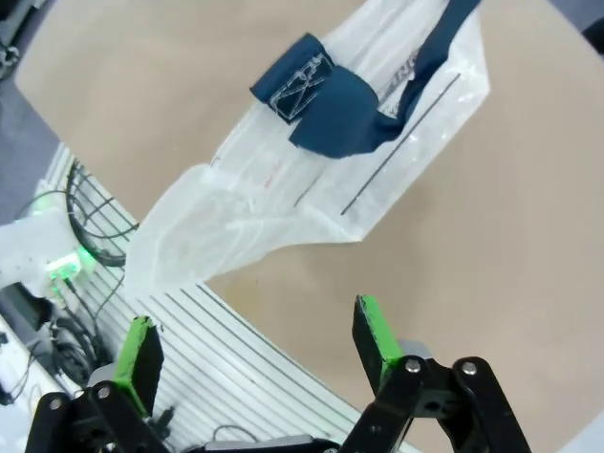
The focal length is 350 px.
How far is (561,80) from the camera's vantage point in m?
0.329

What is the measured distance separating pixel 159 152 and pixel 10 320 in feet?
2.577

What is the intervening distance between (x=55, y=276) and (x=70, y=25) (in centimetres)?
49.4

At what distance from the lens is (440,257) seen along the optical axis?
39.6 cm

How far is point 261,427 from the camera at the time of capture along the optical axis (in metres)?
0.647

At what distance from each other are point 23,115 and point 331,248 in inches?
87.76

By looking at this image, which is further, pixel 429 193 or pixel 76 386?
pixel 76 386

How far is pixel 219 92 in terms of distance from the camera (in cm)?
42.7

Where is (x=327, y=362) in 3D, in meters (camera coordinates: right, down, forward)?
(0.034, 0.185, 0.445)

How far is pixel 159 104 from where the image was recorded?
43.0 centimetres

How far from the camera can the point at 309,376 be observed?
0.591m

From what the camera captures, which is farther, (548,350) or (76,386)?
(76,386)

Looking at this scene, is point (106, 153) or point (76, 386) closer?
point (106, 153)

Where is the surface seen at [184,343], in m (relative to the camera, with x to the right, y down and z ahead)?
(-0.236, 0.234, 0.641)

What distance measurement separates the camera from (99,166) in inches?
17.87

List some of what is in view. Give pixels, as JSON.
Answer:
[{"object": "bag", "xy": [312, 179]}]

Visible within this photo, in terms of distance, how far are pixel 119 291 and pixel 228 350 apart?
10.23 inches

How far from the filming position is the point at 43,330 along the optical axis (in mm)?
699
